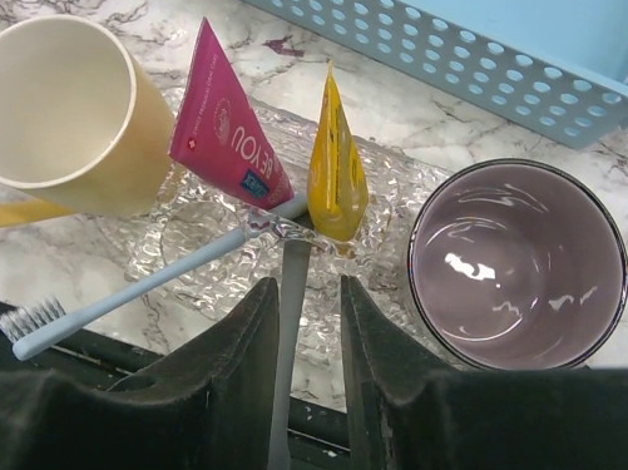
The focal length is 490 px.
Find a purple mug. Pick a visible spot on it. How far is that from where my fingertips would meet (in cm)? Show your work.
Where the fingertips would meet: pixel (309, 291), depth ≈ 14.9 cm
Purple mug: pixel (518, 261), depth ≈ 27.7 cm
Forward = object depth − fingertip depth = 27.7 − 14.9 = 12.8 cm
Right of the fingertips ≈ 11.3 cm
Down from the fingertips ≈ 0.0 cm
Total distance = √(forward² + right² + down²) = √(12.8² + 11.3² + 0.0²) = 17.1 cm
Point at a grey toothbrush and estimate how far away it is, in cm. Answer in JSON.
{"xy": [36, 329], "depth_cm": 16.9}
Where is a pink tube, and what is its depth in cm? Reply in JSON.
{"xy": [219, 142], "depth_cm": 17.2}
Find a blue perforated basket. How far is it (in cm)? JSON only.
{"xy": [554, 25], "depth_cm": 31.1}
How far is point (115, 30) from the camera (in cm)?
33.3
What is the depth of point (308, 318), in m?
0.288
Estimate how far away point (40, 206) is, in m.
0.256
